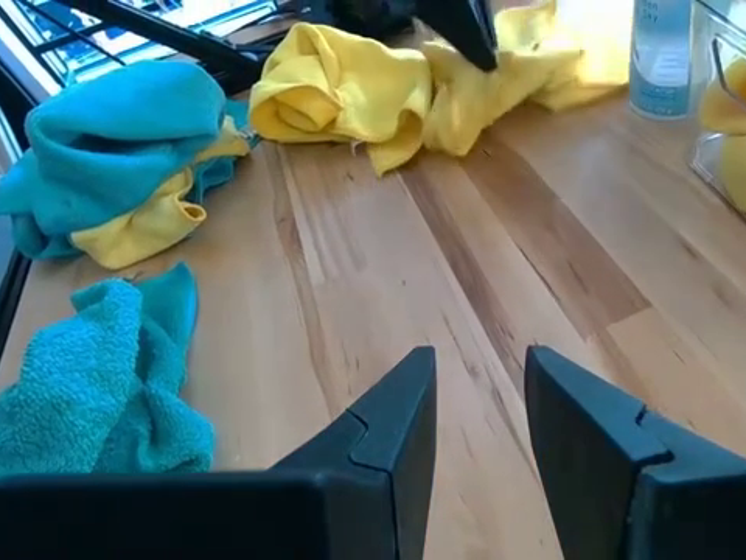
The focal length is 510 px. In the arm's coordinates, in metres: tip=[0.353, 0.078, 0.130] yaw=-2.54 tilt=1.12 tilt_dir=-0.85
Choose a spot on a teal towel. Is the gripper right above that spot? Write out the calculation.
Teal towel: pixel (128, 128)
Where the gripper would land: (548, 545)
Error right in the picture ≈ -0.251 m
Error up in the picture ≈ 0.261 m
Picture right, in the arm's axes = (cos(yaw), sin(yaw)) = (cos(-2.54), sin(-2.54)) = (-0.824, -0.566)
Picture up, in the arm's axes = (-sin(yaw), cos(yaw)) = (0.566, -0.824)
Move = error right · picture right + error up · picture up = -0.251 · (-0.824, -0.566) + 0.261 · (0.566, -0.824) = (0.355, -0.073) m
Target = tip + move = (0.353, 0.078) + (0.355, -0.073) = (0.708, 0.005) m
Length of the move = √(0.355² + (-0.073)²) = 0.362 m
Lined up (within 0.02 m)? 0.362 ≥ 0.02, so no
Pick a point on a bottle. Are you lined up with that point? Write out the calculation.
Bottle: pixel (662, 61)
Where the gripper would land: (548, 545)
Error right in the picture ≈ 0.121 m
Error up in the picture ≈ 0.279 m
Picture right, in the arm's axes = (cos(yaw), sin(yaw)) = (cos(-2.54), sin(-2.54)) = (-0.824, -0.566)
Picture up, in the arm's axes = (-sin(yaw), cos(yaw)) = (0.566, -0.824)
Move = error right · picture right + error up · picture up = 0.121 · (-0.824, -0.566) + 0.279 · (0.566, -0.824) = (0.058, -0.298) m
Target = tip + move = (0.353, 0.078) + (0.058, -0.298) = (0.411, -0.220) m
Length of the move = √(0.058² + (-0.298)²) = 0.304 m
Lined up (within 0.02 m)? 0.304 ≥ 0.02, so no
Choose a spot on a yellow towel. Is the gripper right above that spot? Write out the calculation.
Yellow towel: pixel (401, 91)
Where the gripper would land: (548, 545)
Error right in the picture ≈ -0.074 m
Error up in the picture ≈ 0.365 m
Picture right, in the arm's axes = (cos(yaw), sin(yaw)) = (cos(-2.54), sin(-2.54)) = (-0.824, -0.566)
Picture up, in the arm's axes = (-sin(yaw), cos(yaw)) = (0.566, -0.824)
Move = error right · picture right + error up · picture up = -0.074 · (-0.824, -0.566) + 0.365 · (0.566, -0.824) = (0.268, -0.259) m
Target = tip + move = (0.353, 0.078) + (0.268, -0.259) = (0.621, -0.181) m
Length of the move = √(0.268² + (-0.259)²) = 0.373 m
Lined up (within 0.02 m)? 0.373 ≥ 0.02, so no
